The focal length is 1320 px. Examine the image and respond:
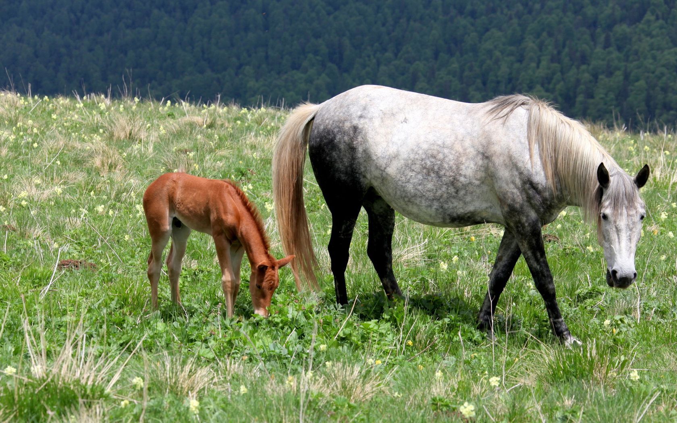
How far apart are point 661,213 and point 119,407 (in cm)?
1260

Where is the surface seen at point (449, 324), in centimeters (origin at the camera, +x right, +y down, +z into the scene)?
(96, 98, 1148)

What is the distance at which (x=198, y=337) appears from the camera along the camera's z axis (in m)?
9.89

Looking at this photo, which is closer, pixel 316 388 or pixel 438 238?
pixel 316 388

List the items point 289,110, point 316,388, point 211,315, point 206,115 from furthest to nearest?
point 289,110
point 206,115
point 211,315
point 316,388

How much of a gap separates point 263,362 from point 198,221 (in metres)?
1.94

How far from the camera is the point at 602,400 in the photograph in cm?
800

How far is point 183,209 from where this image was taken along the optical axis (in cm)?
1073

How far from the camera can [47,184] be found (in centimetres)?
1797

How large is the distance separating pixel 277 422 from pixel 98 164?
13.1 metres

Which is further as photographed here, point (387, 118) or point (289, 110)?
point (289, 110)

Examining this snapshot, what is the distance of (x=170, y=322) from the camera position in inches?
413

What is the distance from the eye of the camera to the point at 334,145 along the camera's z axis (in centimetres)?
1224

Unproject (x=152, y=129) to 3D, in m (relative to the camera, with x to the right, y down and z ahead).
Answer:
(-3.42, -1.52, 24.37)

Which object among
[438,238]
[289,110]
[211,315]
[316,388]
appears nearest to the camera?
[316,388]

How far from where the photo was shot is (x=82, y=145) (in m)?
21.1

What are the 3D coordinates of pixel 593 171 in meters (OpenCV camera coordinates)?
(1.99, -0.31, 10.32)

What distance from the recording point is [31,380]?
23.1 ft

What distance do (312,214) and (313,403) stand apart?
10087mm

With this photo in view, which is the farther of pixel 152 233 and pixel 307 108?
pixel 307 108

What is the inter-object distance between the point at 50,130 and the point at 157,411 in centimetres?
1628

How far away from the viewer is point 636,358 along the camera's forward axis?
10078 millimetres

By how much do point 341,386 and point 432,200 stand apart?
11.6 ft
